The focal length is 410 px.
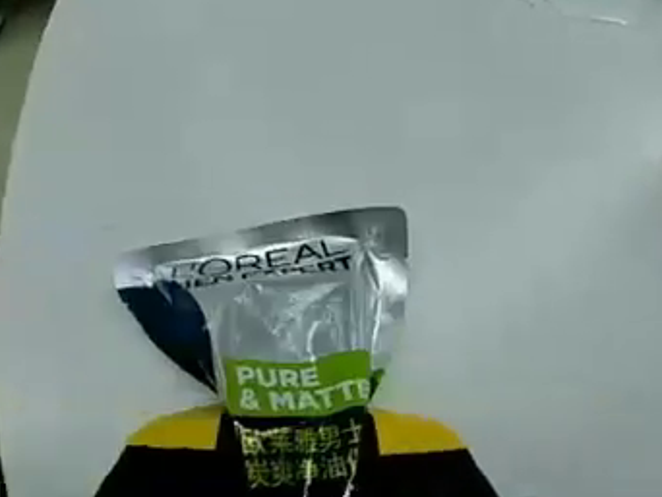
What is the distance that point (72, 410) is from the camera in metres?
0.117

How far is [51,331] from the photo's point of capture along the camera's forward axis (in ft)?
0.426

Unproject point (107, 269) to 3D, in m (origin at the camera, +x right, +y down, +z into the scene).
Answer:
(-0.090, 0.010, 0.148)

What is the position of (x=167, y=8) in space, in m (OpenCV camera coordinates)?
(-0.128, -0.192, 0.268)

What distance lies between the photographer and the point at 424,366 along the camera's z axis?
0.144 meters

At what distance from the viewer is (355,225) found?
149mm

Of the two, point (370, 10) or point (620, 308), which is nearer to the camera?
point (620, 308)

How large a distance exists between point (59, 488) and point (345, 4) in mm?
353

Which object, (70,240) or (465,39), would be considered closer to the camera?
(70,240)

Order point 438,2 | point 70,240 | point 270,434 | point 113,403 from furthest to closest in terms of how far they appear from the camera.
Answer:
point 438,2 → point 70,240 → point 113,403 → point 270,434

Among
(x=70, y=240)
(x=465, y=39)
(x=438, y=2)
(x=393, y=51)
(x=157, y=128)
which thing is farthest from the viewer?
(x=438, y=2)

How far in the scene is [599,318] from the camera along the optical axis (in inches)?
6.34

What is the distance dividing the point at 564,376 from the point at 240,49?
0.257 metres

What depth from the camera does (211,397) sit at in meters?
0.128

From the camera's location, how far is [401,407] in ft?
0.444

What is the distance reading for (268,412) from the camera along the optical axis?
101 millimetres

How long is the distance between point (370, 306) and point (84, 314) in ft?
0.354

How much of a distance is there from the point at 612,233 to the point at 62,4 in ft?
1.572

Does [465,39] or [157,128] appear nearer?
[157,128]

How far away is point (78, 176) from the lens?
0.562 ft

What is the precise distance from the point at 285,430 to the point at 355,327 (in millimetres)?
38

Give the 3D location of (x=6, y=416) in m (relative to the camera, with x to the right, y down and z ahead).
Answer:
(-0.119, 0.067, 0.108)

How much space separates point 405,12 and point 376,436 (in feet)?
1.023
